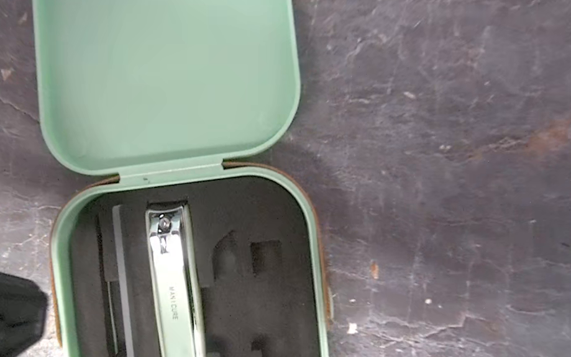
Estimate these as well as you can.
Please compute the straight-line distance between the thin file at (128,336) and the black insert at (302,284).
3.1 inches
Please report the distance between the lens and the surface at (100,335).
6.6 inches
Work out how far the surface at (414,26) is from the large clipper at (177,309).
5.8 inches
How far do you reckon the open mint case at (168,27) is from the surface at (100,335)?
5.1 inches
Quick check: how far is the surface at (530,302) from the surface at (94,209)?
7.3 inches
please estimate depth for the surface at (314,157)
7.2 inches
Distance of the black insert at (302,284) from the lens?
6.9 inches
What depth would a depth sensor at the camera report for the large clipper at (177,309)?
6.8 inches
